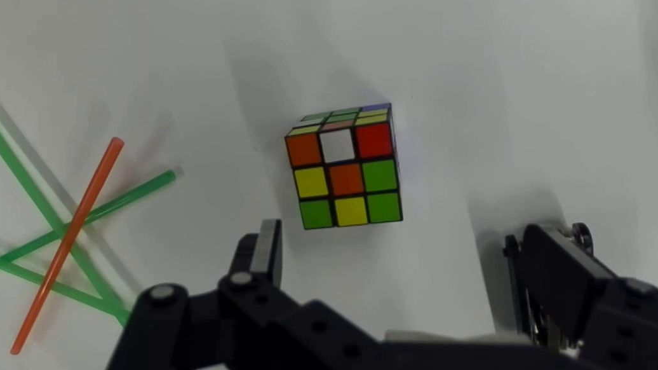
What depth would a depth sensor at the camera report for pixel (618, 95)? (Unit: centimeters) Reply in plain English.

The depth is 24.3 cm.

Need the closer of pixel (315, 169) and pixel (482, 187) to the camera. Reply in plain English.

Pixel (315, 169), I think.

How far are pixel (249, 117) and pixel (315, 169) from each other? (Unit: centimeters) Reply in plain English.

My estimate is 7.8 cm.

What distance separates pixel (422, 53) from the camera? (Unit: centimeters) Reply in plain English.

The depth is 25.0 cm.

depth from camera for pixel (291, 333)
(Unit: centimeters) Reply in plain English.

Maybe 8.9 cm.

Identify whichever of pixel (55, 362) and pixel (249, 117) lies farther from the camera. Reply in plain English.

Pixel (55, 362) is further away.

